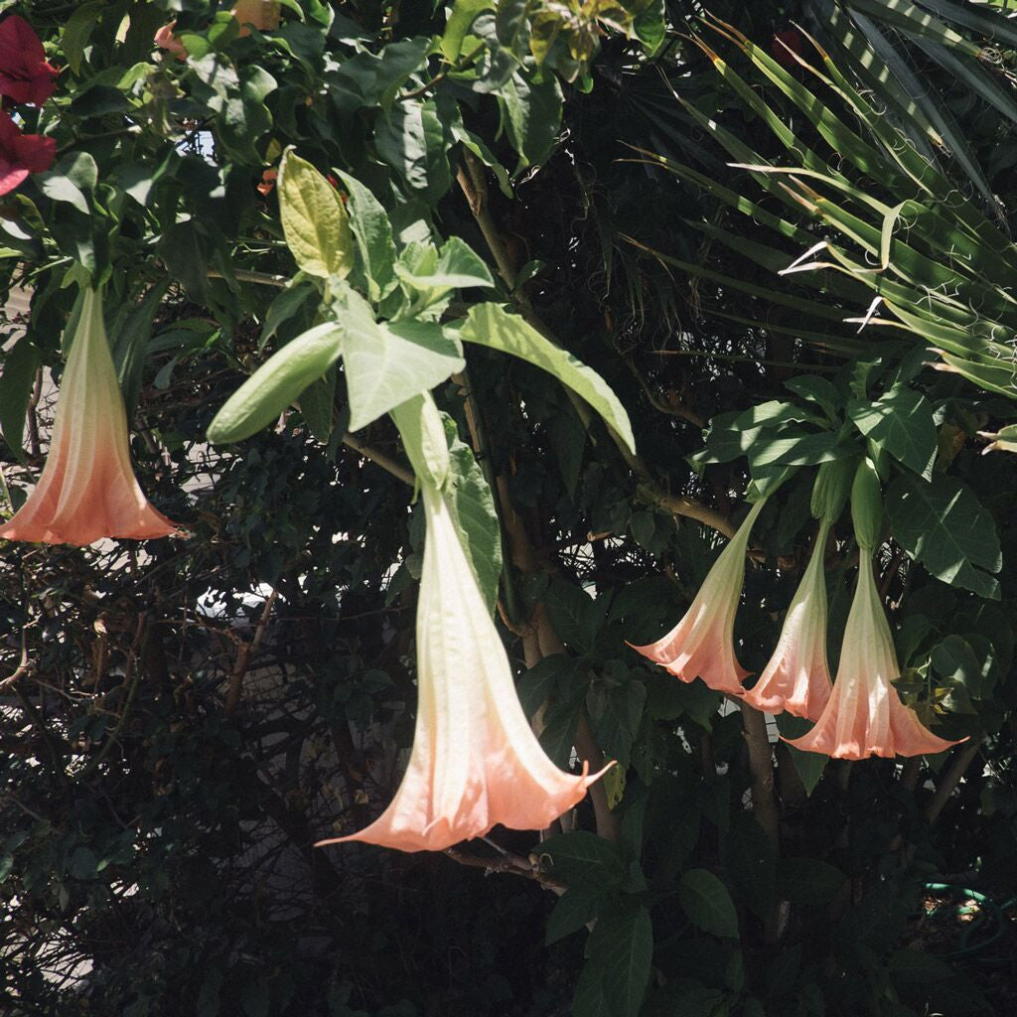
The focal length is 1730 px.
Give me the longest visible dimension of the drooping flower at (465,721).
0.23 m.
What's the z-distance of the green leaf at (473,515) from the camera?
1.20 m.
